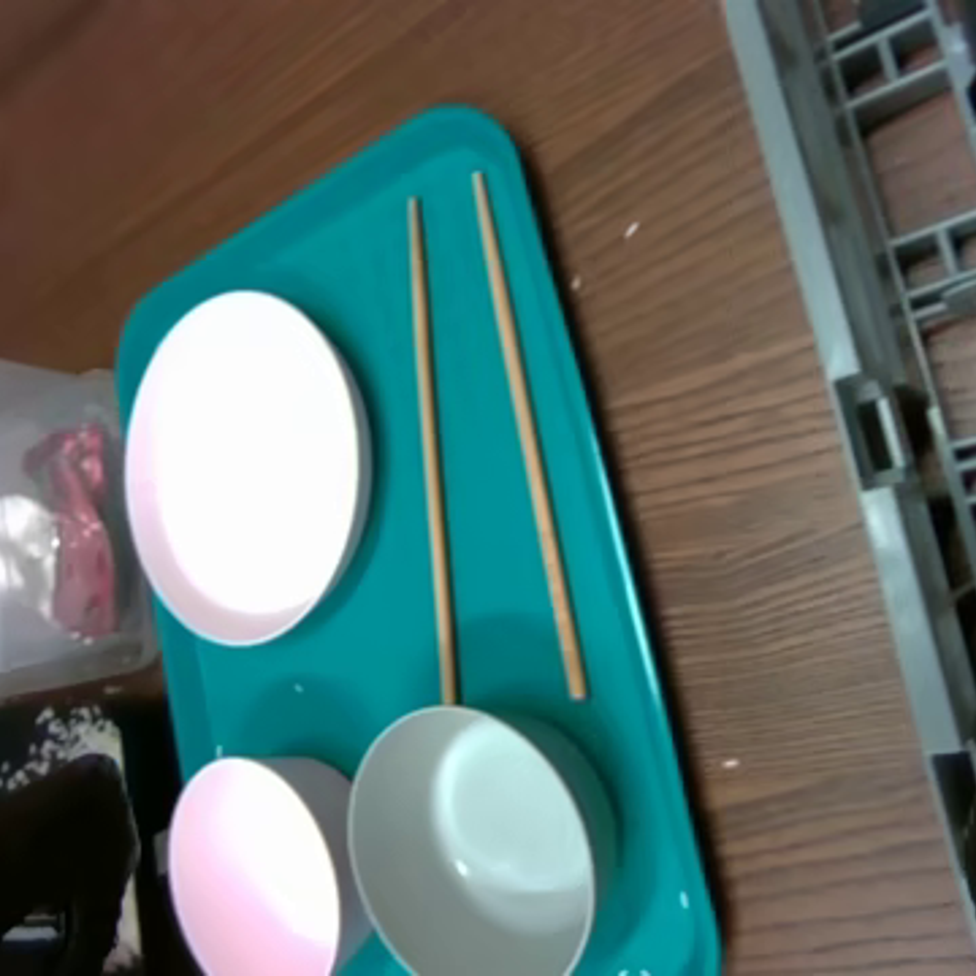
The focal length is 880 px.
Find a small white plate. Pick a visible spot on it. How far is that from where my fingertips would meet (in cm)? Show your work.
Where the fingertips would meet: pixel (543, 807), depth ≈ 9.5 cm
Small white plate: pixel (248, 475), depth ≈ 47.8 cm
Forward = object depth − fingertip depth = 47.8 − 9.5 = 38.3 cm
Right of the fingertips ≈ -16.2 cm
Down from the fingertips ≈ -3.9 cm
Total distance = √(forward² + right² + down²) = √(38.3² + (-16.2)² + (-3.9)²) = 41.8 cm
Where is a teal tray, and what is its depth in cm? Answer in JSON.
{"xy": [302, 695], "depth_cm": 46.1}
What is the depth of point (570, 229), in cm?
38.3
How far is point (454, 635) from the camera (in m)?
0.408
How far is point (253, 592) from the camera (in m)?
0.473
